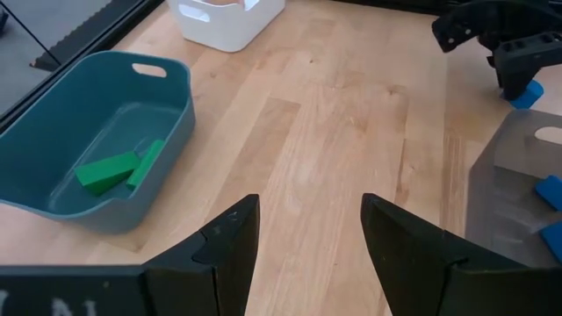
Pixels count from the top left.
**Question:** Suppose the lens faces north horizontally: is the grey bin located at (518, 183) more to the west or east of the image centre?
(A) west
(B) east
**Answer:** B

**Question:** Would the teal bin located at (97, 150) be cut away before the middle if you cropped the photo bit by bit from its right side?
(A) yes
(B) no
**Answer:** B

